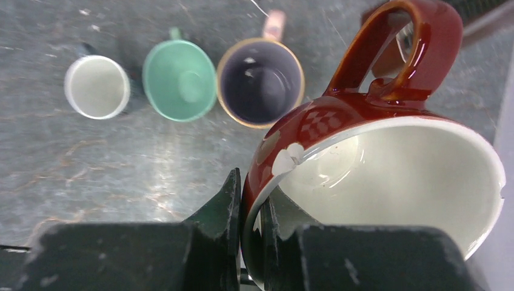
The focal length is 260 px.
the red handle at column 436, row 19 distance from the teal cup at column 179, row 72 = 32.5 cm.
width (the teal cup) = 9.7 cm.
depth to the red handle = 8.2 cm.
